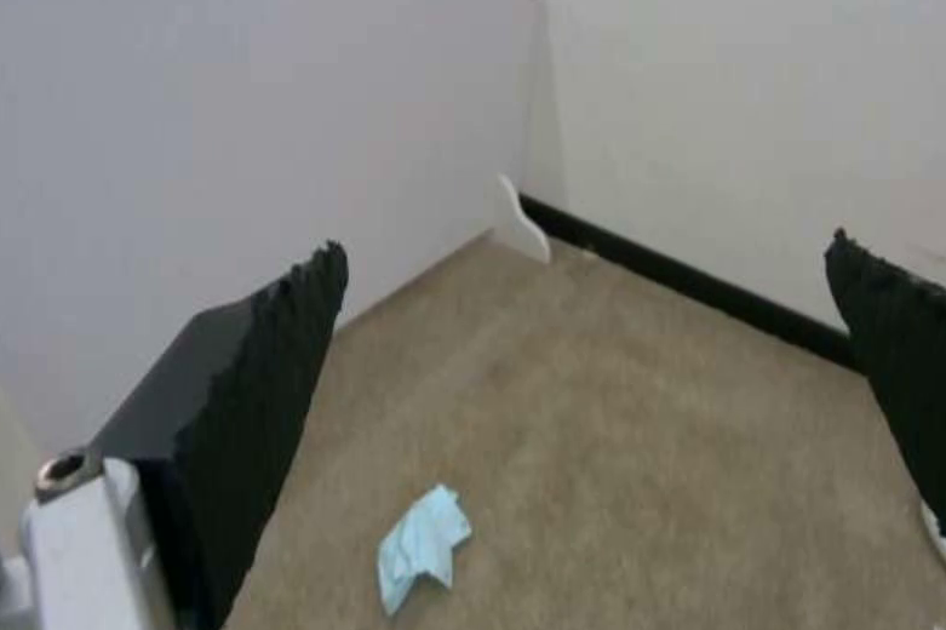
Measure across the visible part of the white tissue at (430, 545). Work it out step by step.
True size ≈ 11.8 cm
Opposite edges: (383, 602), (461, 510)
Size in pixels = √((461 − 383)² + (602 − 510)²) = 121 px
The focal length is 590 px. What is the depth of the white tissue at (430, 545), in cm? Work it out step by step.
Depth = focal length × true size ÷ size in pixels = 590 × 11.8 ÷ 121 = 57.5 cm
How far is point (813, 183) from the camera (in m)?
1.046
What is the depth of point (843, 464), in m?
0.874
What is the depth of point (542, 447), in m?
0.789
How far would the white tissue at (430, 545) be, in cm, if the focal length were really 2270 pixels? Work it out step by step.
Depth = focal length × true size ÷ size in pixels = 2270 × 11.8 ÷ 121 = 221.4 cm
